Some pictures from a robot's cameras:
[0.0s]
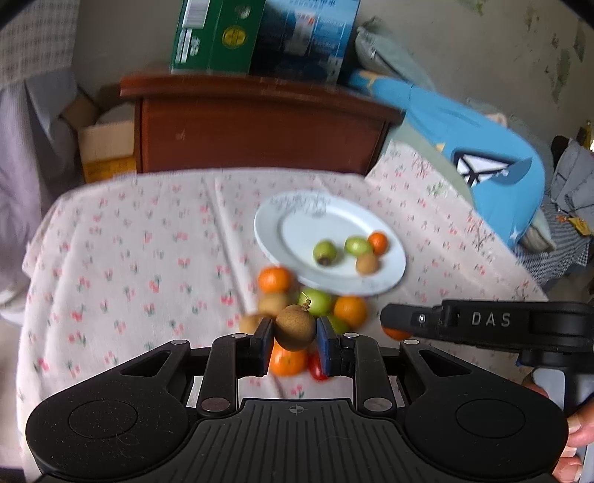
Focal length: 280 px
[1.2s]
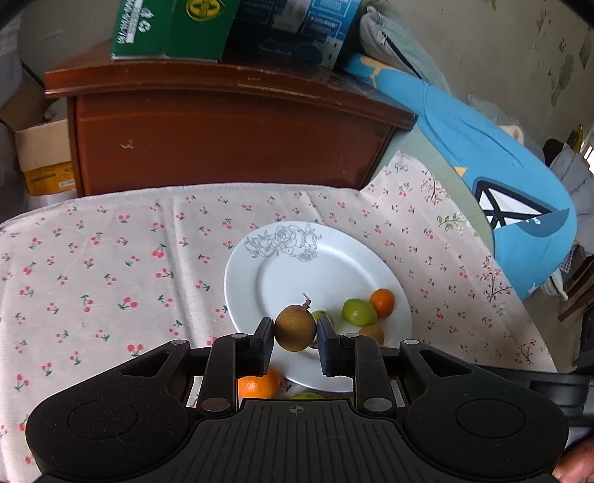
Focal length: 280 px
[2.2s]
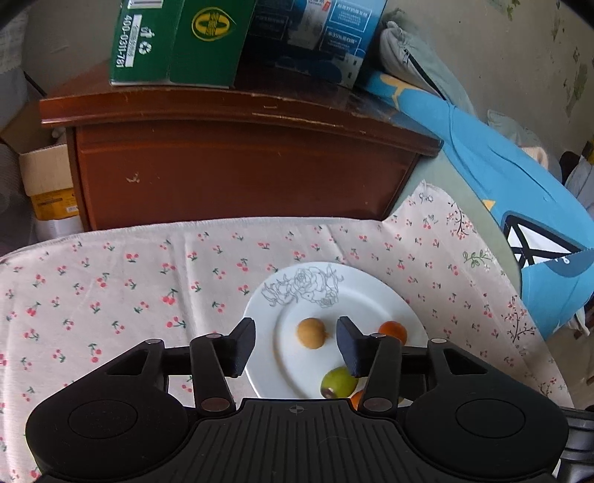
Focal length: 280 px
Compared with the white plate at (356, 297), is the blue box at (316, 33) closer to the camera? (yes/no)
no
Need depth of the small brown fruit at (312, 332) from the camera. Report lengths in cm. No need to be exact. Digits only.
24
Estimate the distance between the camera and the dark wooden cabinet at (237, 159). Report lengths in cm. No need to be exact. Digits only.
27
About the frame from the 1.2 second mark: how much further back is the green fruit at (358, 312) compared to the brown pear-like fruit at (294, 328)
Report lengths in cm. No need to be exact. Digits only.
11
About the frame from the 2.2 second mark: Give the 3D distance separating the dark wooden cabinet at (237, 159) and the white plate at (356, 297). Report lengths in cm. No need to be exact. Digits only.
20
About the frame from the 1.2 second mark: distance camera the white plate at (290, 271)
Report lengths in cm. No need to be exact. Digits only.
29
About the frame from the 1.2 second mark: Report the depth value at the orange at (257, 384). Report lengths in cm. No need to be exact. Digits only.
18
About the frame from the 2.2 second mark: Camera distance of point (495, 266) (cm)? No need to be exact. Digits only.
29
